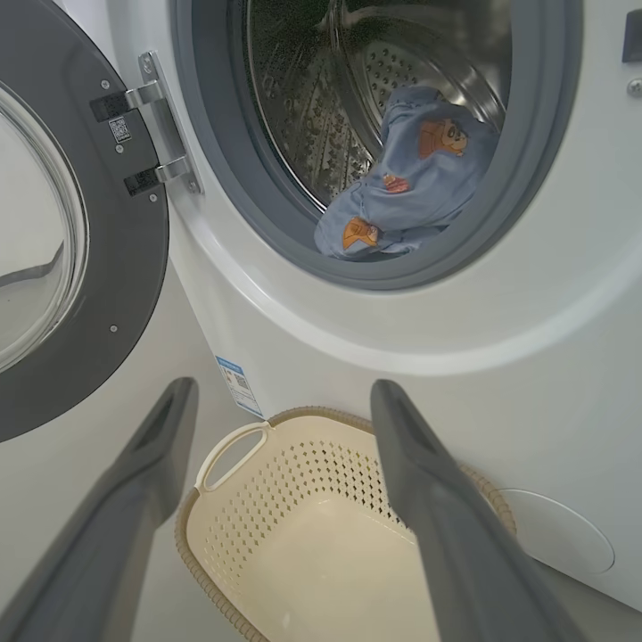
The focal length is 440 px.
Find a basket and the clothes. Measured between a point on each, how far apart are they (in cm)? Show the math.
Basket: at (237, 447), depth ≈ 51.6 cm
Clothes: at (406, 197), depth ≈ 35.9 cm
Difference in the image plane ≈ 28.1 cm
Depth difference = 51.6 - 35.9 = 15.7 cm
Straight-line distance = √(difference in the image plane² + depth difference²) = √(28.1² + 15.7²) = 32.2 cm
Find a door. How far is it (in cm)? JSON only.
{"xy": [120, 295], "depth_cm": 48.4}
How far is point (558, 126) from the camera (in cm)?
23.0
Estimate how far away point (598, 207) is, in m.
0.238
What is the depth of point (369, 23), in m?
0.600
